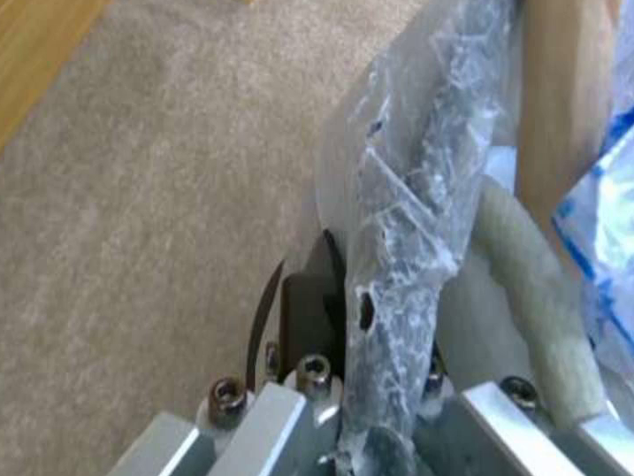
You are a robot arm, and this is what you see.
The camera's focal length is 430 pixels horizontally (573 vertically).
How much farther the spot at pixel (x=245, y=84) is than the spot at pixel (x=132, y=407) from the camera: 15.4 centimeters.
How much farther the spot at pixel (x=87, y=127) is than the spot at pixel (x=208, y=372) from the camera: 6.5 centimeters.
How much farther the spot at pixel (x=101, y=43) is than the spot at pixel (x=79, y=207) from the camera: 7.7 centimeters.
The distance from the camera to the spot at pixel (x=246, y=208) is 47.3 centimeters.
